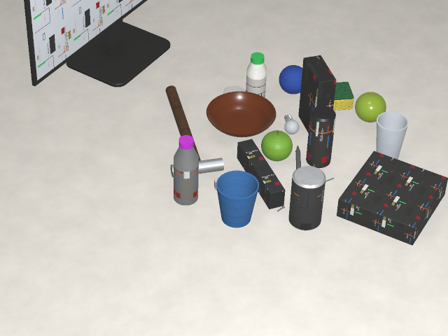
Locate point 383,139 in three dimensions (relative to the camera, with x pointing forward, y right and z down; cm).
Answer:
(251.6, 33.6, -6.0)

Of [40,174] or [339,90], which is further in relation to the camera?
[339,90]

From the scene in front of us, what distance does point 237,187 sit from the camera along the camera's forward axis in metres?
2.419

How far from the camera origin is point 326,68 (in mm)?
2549

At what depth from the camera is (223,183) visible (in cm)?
239.8

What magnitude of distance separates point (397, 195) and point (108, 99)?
71.0 centimetres

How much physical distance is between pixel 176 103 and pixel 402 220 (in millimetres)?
604

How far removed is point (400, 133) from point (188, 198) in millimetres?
466

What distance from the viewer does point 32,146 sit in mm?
2578

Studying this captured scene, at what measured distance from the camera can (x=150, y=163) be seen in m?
2.547

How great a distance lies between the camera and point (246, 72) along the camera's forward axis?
280.3 centimetres

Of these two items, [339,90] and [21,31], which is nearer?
[339,90]

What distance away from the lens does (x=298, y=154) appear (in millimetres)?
2567

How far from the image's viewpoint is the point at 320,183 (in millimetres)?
2331

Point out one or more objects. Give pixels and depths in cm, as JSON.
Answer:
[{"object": "box", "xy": [315, 87], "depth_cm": 253.8}, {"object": "can", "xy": [306, 198], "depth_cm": 234.1}]

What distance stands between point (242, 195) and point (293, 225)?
0.120m

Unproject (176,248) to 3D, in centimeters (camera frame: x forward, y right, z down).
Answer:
(235.6, -9.3, 15.8)

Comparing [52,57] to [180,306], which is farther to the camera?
[52,57]
